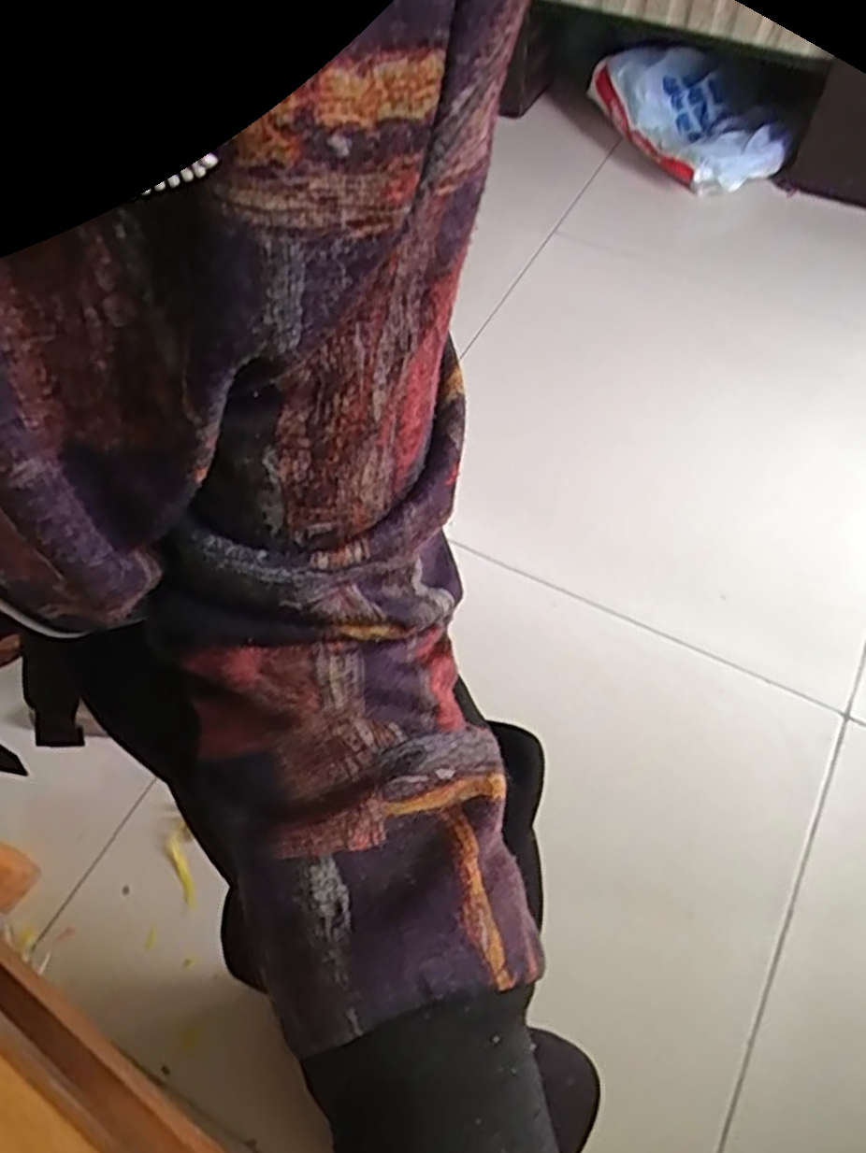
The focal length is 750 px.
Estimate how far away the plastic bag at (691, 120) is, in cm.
117.4
